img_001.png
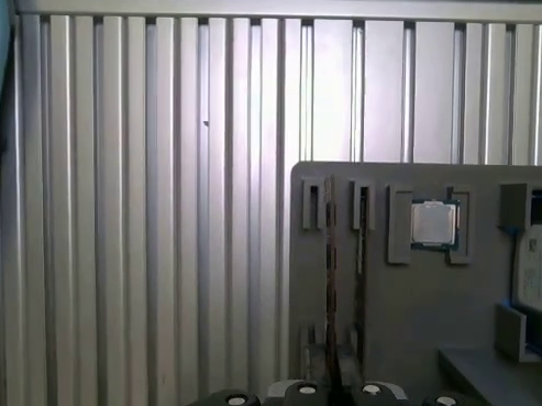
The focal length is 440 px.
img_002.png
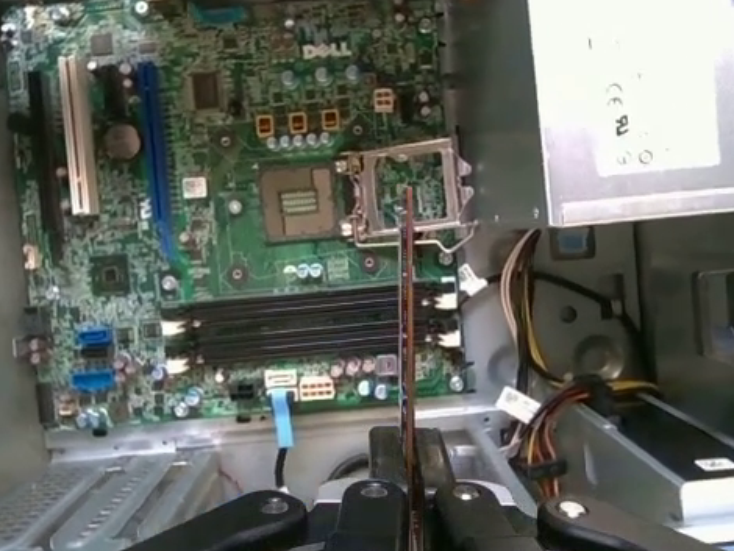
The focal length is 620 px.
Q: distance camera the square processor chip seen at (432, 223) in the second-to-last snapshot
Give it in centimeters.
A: 31.4
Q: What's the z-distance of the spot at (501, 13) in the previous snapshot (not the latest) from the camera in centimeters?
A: 32.8
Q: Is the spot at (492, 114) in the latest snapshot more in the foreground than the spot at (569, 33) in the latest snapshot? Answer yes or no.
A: No.
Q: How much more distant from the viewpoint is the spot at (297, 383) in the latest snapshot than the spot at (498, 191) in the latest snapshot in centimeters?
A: 7.5
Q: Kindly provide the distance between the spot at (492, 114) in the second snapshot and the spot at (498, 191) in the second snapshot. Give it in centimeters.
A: 3.4
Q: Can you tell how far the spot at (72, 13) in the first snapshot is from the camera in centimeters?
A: 34.4
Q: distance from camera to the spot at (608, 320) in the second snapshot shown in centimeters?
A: 36.7
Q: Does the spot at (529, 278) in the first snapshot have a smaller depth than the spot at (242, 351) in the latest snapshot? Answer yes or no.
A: Yes.
